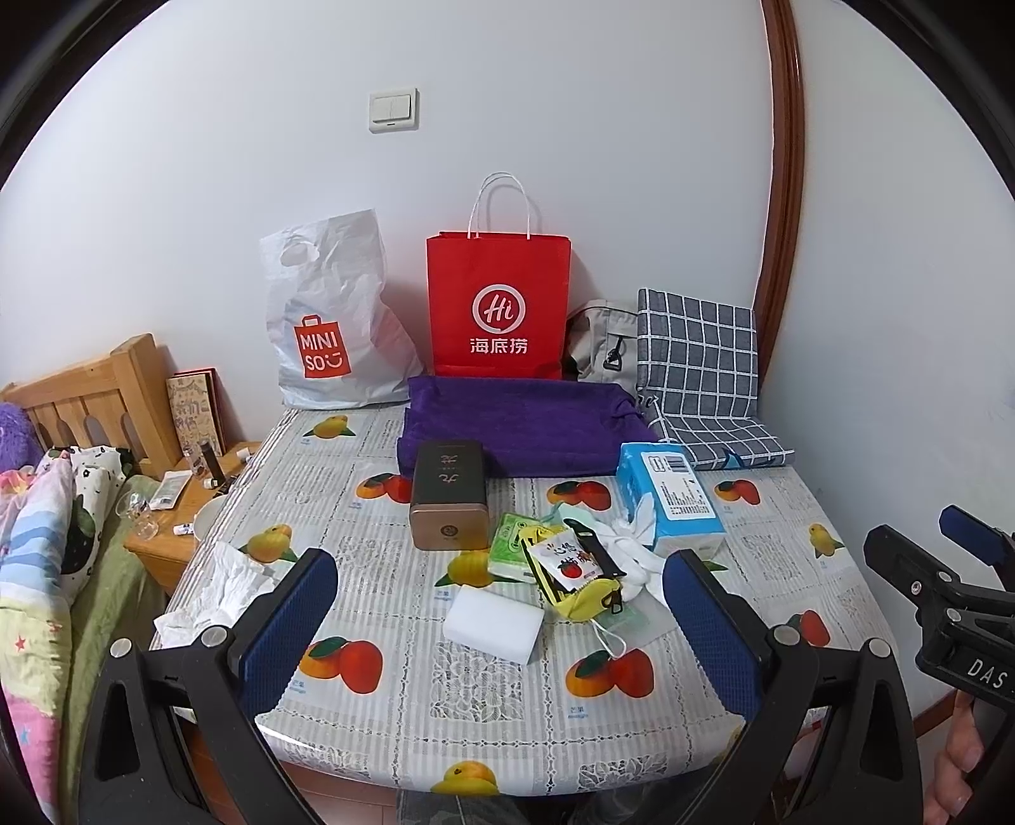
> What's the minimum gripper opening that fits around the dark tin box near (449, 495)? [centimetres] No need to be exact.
8 centimetres
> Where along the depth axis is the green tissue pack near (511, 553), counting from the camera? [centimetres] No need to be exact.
38 centimetres
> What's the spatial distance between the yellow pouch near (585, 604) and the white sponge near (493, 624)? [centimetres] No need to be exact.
8 centimetres
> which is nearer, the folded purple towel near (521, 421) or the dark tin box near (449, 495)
the dark tin box
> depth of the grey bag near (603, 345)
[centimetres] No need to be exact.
66 centimetres
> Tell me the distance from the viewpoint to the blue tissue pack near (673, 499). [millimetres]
401 millimetres
